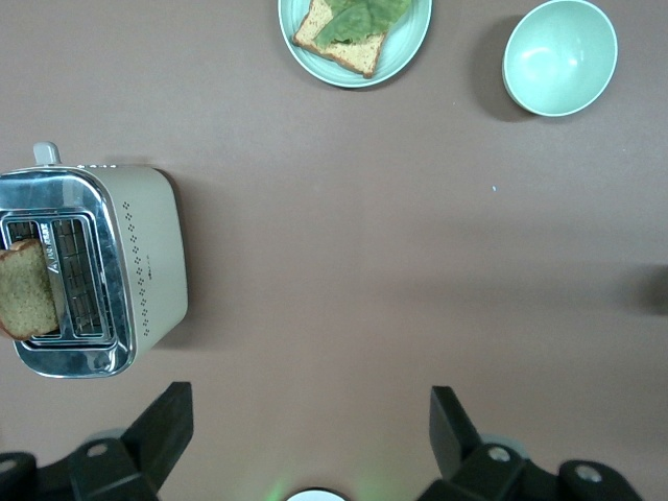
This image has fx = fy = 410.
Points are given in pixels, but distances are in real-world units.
direct distance the spot at pixel [175, 446]–the spot at pixel [30, 124]: 67 centimetres.
the spot at pixel [30, 124] depth value: 60 centimetres.
the spot at pixel [494, 30] camera depth: 54 centimetres.
farthest of the spot at pixel [207, 364] and the spot at pixel [175, 446]: The spot at pixel [207, 364].
